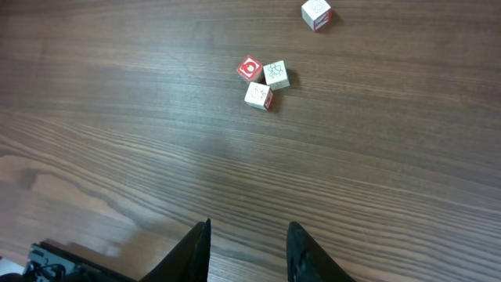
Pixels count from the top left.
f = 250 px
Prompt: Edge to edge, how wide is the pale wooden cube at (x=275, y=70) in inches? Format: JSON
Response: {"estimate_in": 1.2}

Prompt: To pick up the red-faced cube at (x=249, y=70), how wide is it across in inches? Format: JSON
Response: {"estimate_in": 1.5}

